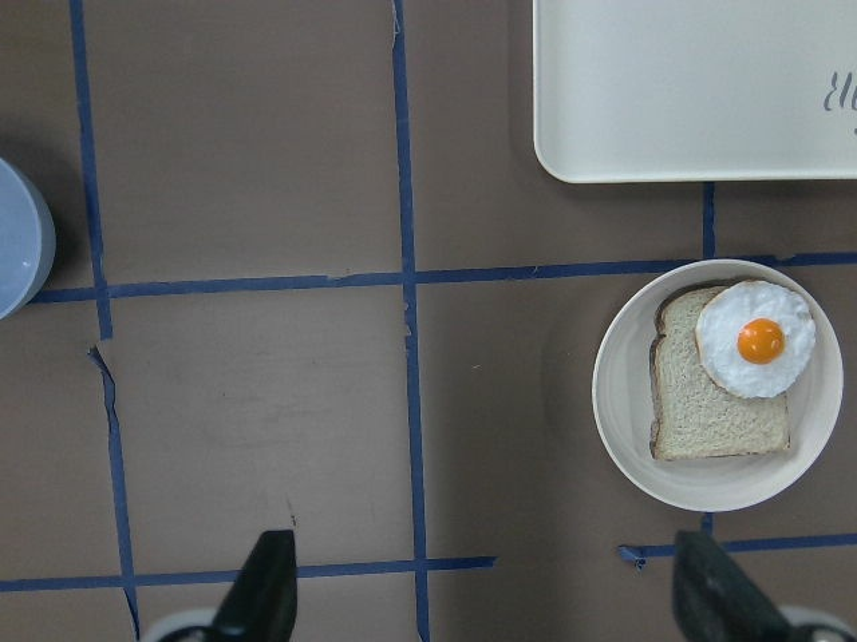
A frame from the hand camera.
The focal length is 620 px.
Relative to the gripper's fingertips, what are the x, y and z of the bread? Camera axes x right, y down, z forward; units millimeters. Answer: [200, 19, 329]
